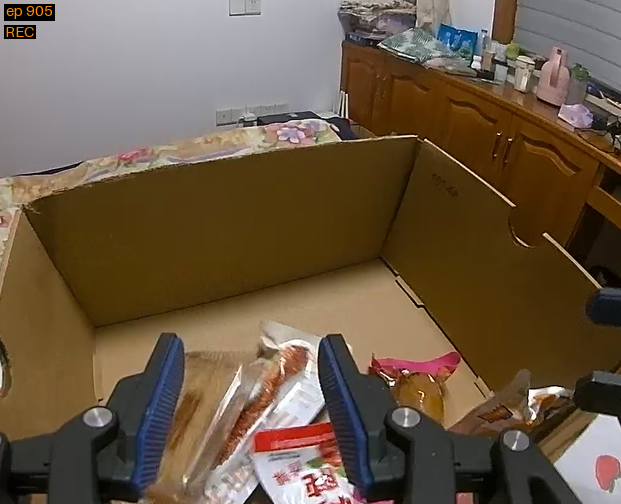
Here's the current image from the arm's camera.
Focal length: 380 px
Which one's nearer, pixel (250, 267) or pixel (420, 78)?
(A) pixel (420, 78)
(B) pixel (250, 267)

B

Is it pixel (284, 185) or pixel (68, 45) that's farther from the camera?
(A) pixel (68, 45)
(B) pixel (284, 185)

A

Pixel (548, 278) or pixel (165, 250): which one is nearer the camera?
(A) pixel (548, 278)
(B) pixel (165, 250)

A

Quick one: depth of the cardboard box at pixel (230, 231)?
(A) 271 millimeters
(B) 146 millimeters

A

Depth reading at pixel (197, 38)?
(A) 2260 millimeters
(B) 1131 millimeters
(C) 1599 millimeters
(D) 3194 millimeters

C

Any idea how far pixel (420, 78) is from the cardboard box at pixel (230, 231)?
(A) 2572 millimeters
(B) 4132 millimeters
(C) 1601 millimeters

C

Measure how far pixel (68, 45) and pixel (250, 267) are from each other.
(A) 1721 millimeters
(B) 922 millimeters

A

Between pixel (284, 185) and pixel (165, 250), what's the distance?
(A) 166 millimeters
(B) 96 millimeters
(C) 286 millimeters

B

